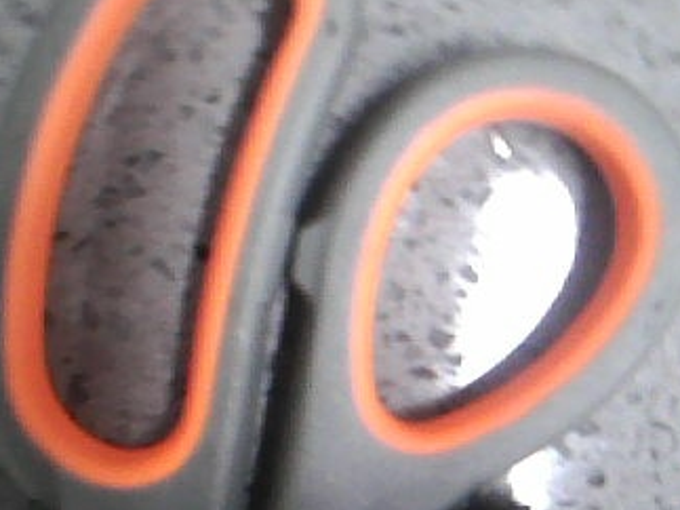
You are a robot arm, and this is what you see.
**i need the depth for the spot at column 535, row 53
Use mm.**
~114 mm

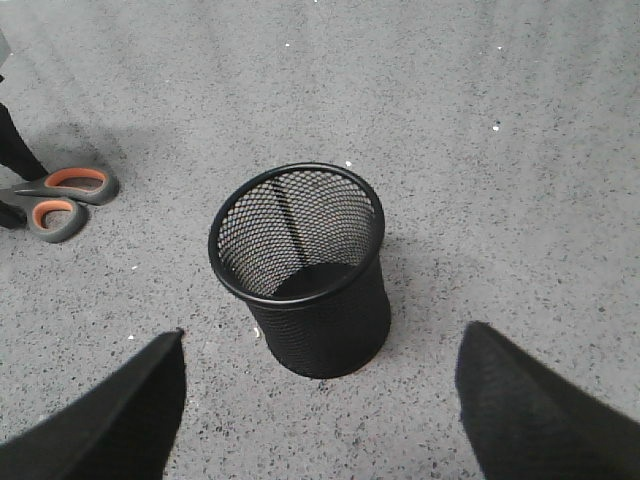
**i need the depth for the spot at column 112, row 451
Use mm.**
~76 mm

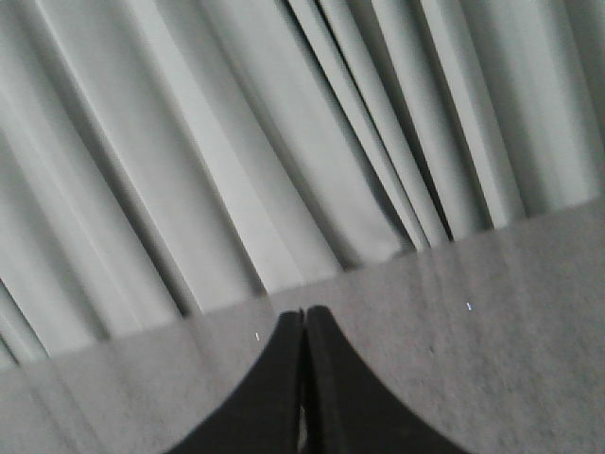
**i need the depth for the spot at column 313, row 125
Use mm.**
~687 mm

